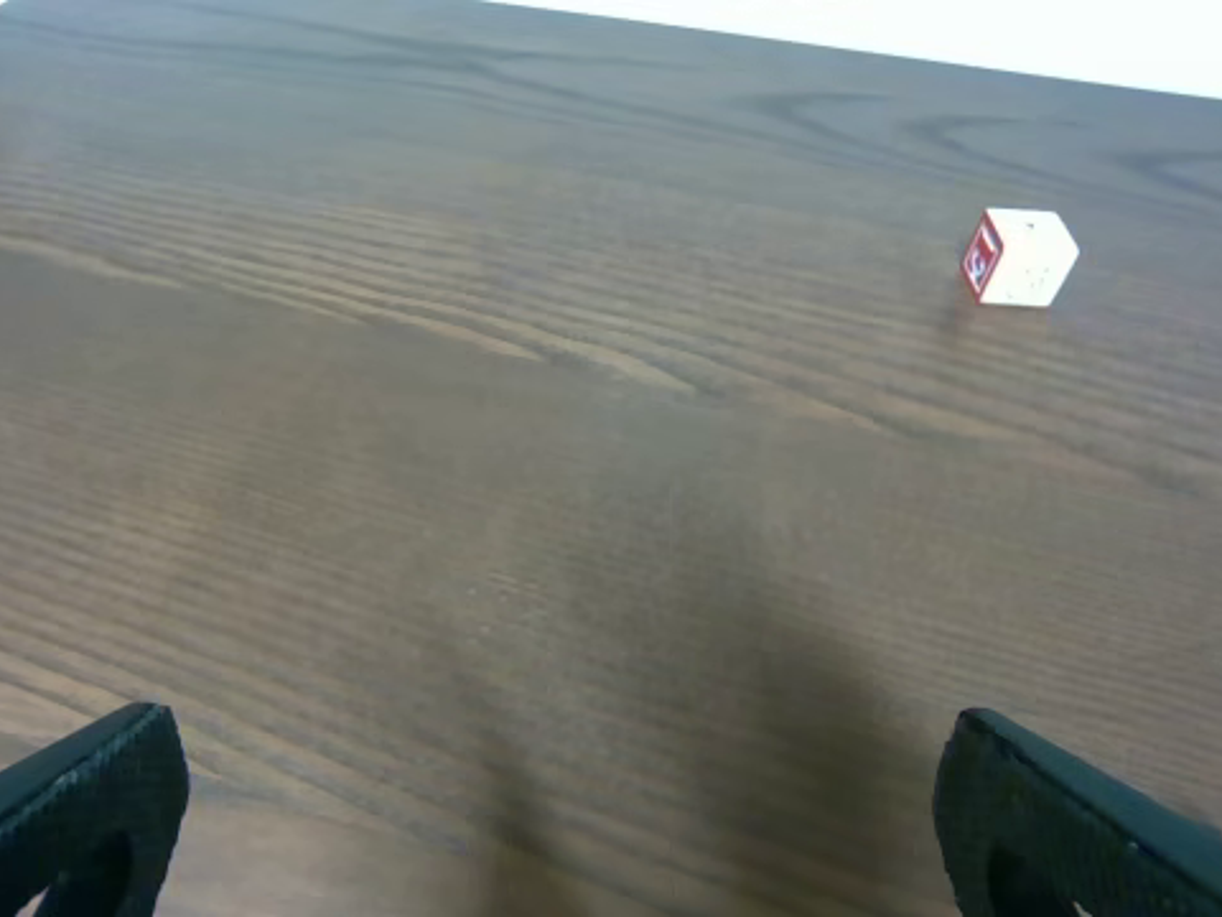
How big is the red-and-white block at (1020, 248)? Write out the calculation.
Physical size ≈ 3.9 cm
Edges: (1018, 303), (1023, 209)
Size in the image = √((1023 - 1018)² + (303 - 209)²) = 94 px
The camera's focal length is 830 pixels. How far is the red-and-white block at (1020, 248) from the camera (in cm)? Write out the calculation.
Depth = focal length · physical size / size in the image = 830 · 3.9 / 94 = 34.4 cm
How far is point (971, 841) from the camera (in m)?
0.088
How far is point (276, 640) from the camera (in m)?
0.239
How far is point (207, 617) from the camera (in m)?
0.243
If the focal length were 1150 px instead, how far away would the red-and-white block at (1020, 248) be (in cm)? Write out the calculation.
Depth = focal length · physical size / size in the image = 1150 · 3.9 / 94 = 47.7 cm
